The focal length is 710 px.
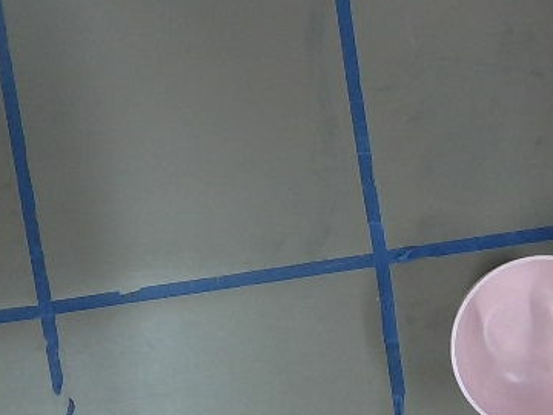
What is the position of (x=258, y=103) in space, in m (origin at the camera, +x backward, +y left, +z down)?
(-0.506, 0.012, -0.073)

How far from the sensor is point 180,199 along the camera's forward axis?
51.2 centimetres

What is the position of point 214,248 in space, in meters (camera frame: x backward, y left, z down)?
(-0.512, 0.044, 0.029)

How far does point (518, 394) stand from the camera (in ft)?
1.616

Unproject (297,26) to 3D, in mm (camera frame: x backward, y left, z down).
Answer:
(-502, -15, -126)

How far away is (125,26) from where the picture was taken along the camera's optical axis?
51.0cm

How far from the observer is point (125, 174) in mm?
514

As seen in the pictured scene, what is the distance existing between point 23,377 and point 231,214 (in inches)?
7.51

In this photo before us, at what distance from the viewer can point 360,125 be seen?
1.647 ft

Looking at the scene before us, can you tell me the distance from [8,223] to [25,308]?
0.061 meters

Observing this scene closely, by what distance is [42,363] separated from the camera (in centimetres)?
52.3

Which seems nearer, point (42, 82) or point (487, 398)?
point (487, 398)

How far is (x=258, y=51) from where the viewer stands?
1.655 ft

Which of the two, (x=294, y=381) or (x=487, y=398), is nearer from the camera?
(x=487, y=398)

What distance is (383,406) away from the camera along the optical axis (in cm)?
50.9

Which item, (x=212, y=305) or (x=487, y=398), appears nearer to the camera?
(x=487, y=398)

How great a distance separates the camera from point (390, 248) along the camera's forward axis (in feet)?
1.655

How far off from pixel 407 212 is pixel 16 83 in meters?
0.290

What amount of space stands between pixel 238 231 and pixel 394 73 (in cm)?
15.6

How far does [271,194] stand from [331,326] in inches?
4.10

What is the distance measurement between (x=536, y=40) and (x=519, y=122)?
0.189 ft
